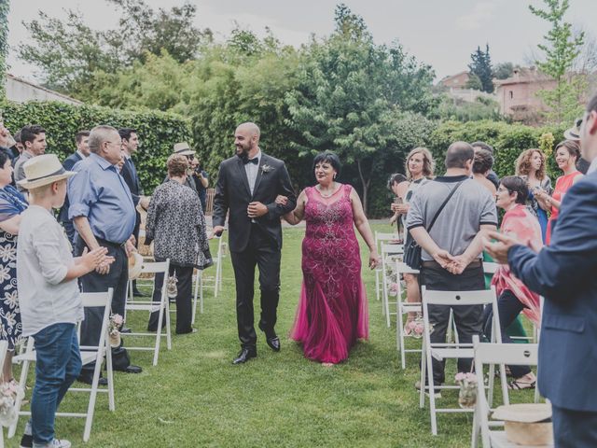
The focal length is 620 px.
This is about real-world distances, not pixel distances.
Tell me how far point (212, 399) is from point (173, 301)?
4384 mm

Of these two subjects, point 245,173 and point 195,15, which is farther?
point 195,15

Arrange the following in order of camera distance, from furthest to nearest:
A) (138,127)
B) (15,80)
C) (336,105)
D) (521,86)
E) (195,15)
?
1. (521,86)
2. (195,15)
3. (336,105)
4. (15,80)
5. (138,127)

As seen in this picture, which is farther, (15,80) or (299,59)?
(299,59)

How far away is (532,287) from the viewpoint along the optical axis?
237cm

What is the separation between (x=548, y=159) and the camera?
18234 mm

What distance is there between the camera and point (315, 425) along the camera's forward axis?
194 inches

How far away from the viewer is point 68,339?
4.17 m

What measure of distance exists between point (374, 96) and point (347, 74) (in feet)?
4.75

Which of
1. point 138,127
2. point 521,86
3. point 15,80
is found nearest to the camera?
point 138,127

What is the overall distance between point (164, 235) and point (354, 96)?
60.9ft

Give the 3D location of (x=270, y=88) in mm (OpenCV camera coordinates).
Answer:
(-1127, -5560, 25312)

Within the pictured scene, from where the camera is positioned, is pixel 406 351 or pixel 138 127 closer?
pixel 406 351

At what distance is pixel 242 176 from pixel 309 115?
60.5 ft

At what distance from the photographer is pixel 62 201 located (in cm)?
429

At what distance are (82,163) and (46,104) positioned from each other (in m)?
9.86

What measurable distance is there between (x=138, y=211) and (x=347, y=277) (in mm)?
4011

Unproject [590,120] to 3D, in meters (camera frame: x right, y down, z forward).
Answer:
(1.11, -0.39, 2.35)

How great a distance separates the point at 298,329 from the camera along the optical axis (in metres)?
7.26

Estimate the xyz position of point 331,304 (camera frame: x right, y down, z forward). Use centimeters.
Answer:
(37, 90, 686)

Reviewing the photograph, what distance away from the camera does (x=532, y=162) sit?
26.7 ft

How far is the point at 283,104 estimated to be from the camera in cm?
2539

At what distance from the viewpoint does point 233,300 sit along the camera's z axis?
10.1 m
